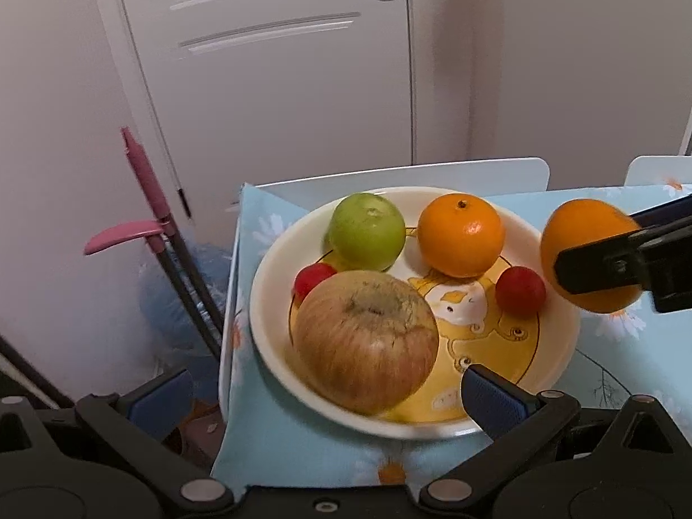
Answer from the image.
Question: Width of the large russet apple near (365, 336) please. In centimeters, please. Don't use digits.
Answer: seven centimetres

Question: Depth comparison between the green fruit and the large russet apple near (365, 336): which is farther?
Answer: the green fruit

